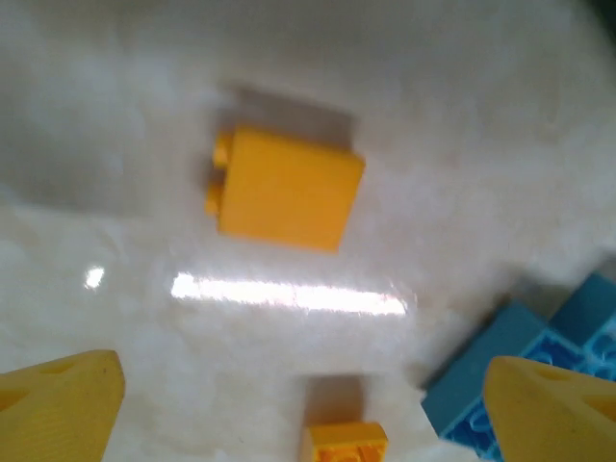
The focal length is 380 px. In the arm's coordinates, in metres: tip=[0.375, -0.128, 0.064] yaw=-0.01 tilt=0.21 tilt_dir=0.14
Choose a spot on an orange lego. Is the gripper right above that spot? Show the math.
Orange lego: pixel (284, 188)
Spot straight below the gripper: (276, 273)
Error right in the image ≈ 0.001 m
Error up in the image ≈ 0.037 m
Image right, in the arm's axes = (cos(yaw), sin(yaw)) = (cos(-0.01), sin(-0.01)) = (1.000, -0.010)
Image up, in the arm's axes = (-sin(yaw), cos(yaw)) = (0.010, 1.000)
Move = error right · image right + error up · image up = 0.001 · (1.000, -0.010) + 0.037 · (0.010, 1.000) = (0.001, 0.037) m
Target = tip + move = (0.375, -0.128) + (0.001, 0.037) = (0.376, -0.091) m
Distance to move = √(0.001² + 0.037²) = 0.037 m
Lined up (within 0.02 m)? 0.037 ≥ 0.02, so no
